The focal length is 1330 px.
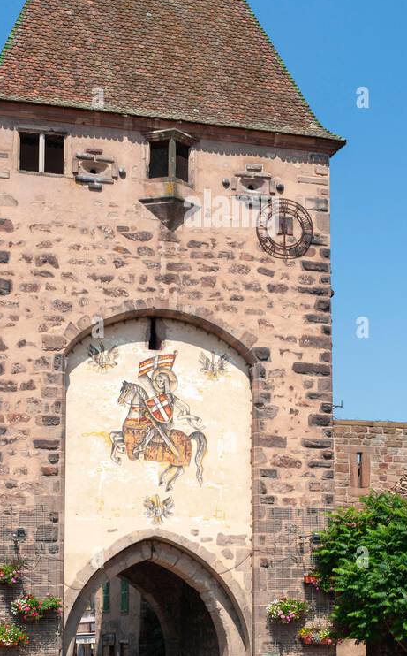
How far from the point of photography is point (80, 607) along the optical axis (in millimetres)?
21623

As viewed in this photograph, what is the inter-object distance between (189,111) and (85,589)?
27.6 feet

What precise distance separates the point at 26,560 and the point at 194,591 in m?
5.16

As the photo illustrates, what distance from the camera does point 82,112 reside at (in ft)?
74.2

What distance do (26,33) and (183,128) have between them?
3.38 m

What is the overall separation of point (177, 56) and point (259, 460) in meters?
7.66

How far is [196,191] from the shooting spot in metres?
23.2

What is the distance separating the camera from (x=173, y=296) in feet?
74.7

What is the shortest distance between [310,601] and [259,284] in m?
5.48

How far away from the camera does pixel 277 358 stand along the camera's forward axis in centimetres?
2329

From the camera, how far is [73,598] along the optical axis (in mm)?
21490

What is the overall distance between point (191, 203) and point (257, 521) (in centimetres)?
555

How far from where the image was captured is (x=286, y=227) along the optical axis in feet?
77.7

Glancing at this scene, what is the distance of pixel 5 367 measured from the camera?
21.6 metres

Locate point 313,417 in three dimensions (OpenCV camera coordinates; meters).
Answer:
(1.94, 1.57, 23.40)

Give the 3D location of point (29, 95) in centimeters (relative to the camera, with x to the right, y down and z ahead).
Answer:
(-297, -395, 2254)

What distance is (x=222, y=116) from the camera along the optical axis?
23.8 m

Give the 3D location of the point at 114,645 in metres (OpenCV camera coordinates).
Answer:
(-2.33, 8.29, 35.32)
